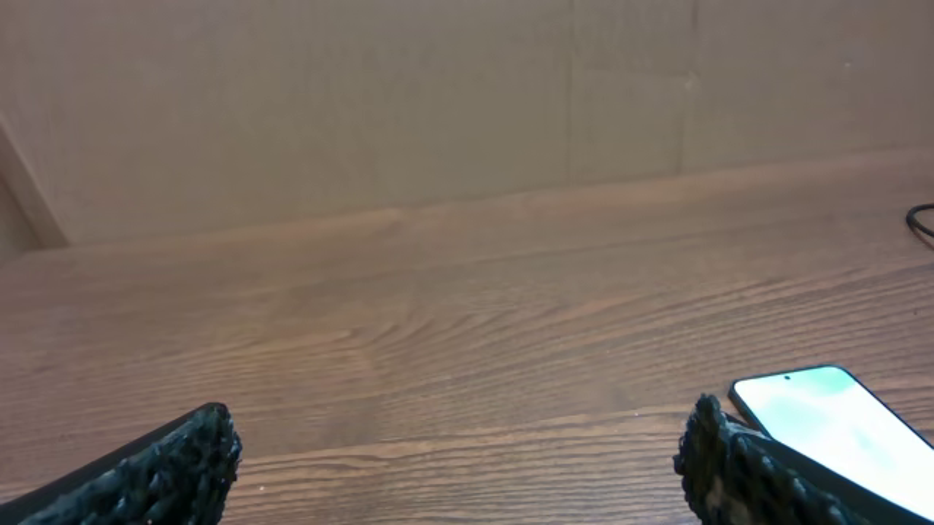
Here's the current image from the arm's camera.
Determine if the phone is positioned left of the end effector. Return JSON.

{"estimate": false}

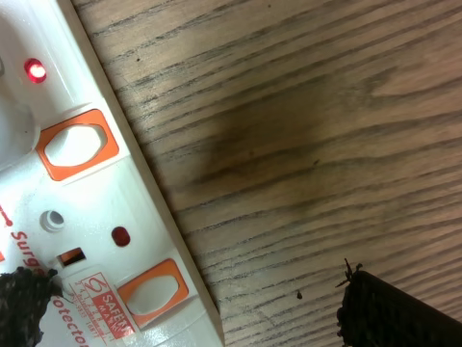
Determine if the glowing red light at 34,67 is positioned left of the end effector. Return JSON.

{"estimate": true}

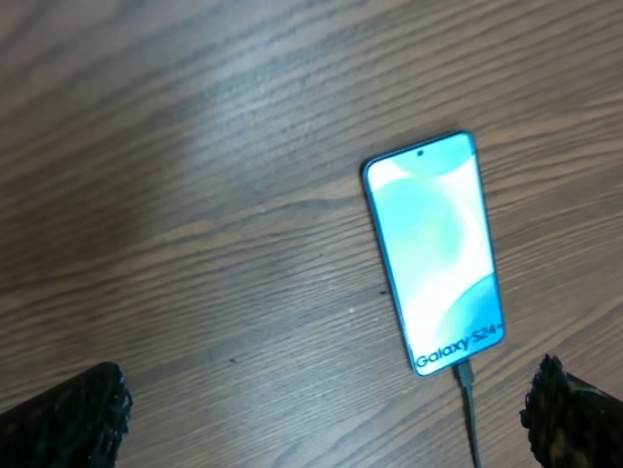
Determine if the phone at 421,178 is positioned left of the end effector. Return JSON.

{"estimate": false}

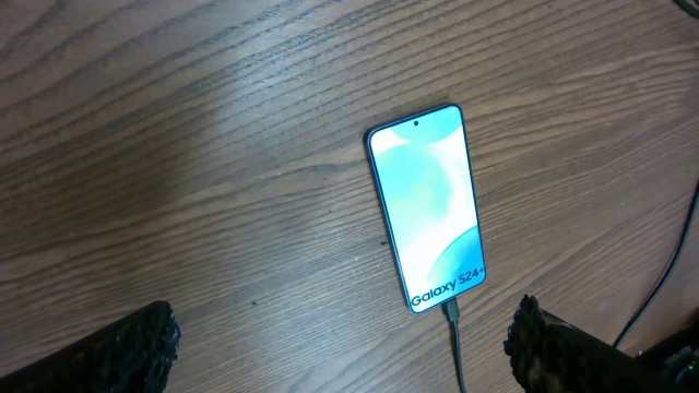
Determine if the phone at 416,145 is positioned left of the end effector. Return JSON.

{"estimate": false}

